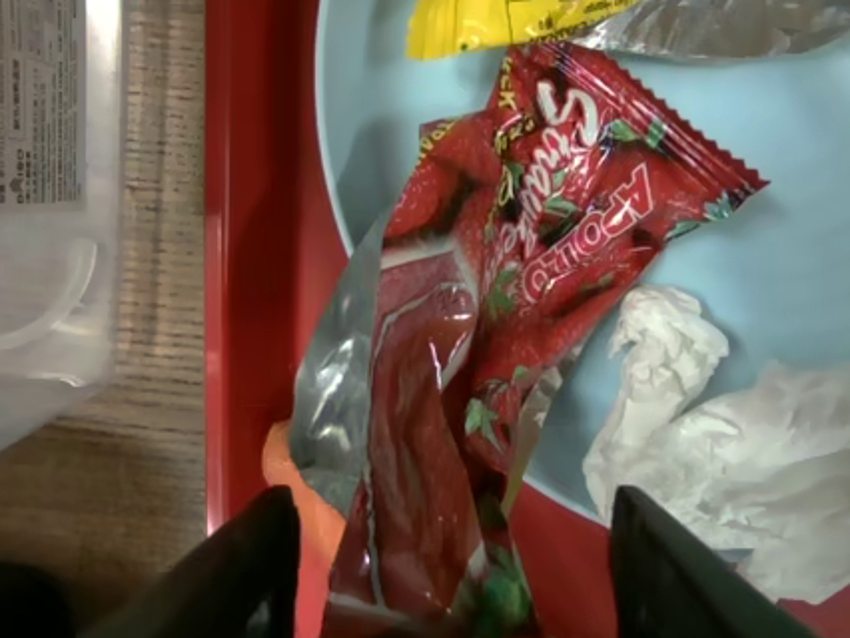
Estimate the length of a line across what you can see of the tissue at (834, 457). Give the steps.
Physical size ≈ 4.1 cm
Edges: (830, 595), (838, 368)
Apparent size = √((838 - 830)² + (595 - 368)²) = 227 px
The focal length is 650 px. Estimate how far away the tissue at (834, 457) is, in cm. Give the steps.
Depth = focal length × physical size / apparent size = 650 × 4.1 / 227 = 11.7 cm
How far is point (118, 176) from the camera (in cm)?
14.6
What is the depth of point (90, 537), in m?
0.159
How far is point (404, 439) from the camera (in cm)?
9.8
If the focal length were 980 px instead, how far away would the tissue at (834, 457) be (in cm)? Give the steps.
Depth = focal length × physical size / apparent size = 980 × 4.1 / 227 = 17.7 cm
